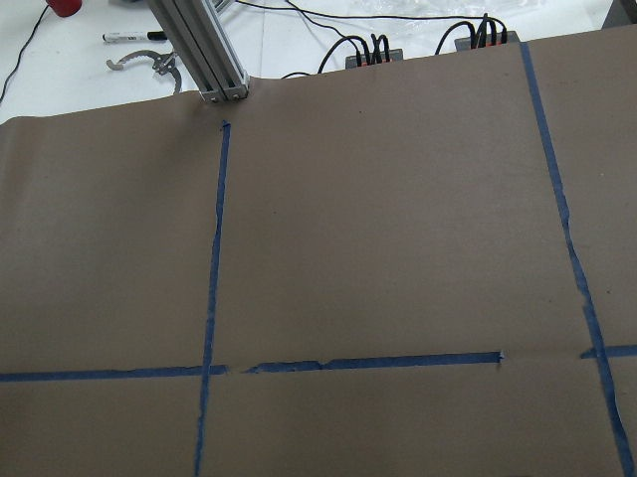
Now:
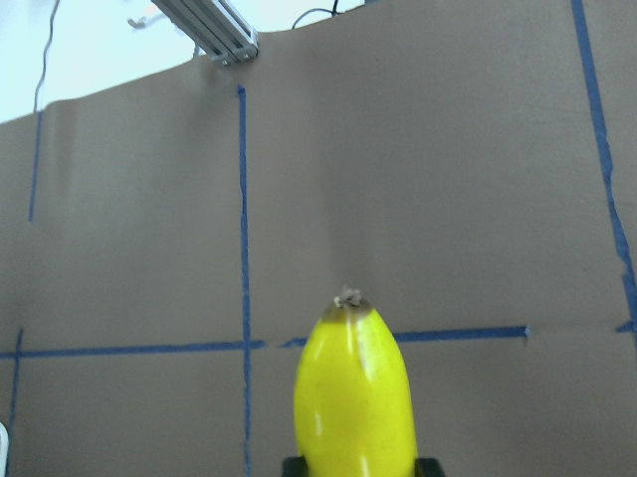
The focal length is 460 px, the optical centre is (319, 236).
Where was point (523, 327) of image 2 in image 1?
[496, 353]
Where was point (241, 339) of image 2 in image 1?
[200, 364]
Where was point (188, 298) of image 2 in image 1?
[143, 320]
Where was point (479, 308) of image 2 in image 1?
[454, 335]
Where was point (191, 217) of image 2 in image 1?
[158, 237]
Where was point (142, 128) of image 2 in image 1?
[115, 150]
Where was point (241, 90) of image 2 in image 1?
[226, 125]
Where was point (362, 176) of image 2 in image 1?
[342, 208]
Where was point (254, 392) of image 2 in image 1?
[209, 423]
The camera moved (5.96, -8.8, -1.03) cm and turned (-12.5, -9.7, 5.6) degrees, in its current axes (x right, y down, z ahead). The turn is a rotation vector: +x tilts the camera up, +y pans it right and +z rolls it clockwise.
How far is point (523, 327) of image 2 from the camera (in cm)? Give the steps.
Match in image 1: (496, 353)
Lens distortion: small
With the camera's turn undone = (496, 353) rotated by (12.5, 9.7, -5.6) degrees = (593, 233)
Parallax in y = 233 - 327 = -94 px
Pixels from centre = 233 - 236 = -3 px
Depth = (focal length × move down - pixels from centre × move ahead) / parallax = (460 × (-8.8) - (-3) × (-1.03)) / (-94) = (-4048 - 3.09) / (-94) = -4051.09 / (-94) = 43.1 cm
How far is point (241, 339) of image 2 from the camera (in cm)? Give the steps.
Match in image 1: (200, 364)
Lens distortion: small
With the camera's turn undone = (200, 364) rotated by (12.5, 9.7, -5.6) degrees = (291, 265)
Parallax in y = 265 - 339 = -74 px
Pixels from centre = 265 - 236 = 29 px
Depth = (focal length × move down - pixels from centre × move ahead) / parallax = (460 × (-8.8) - 29 × (-1.03)) / (-74) = (-4048 - (-29.87)) / (-74) = -4018.13 / (-74) = 54.3 cm
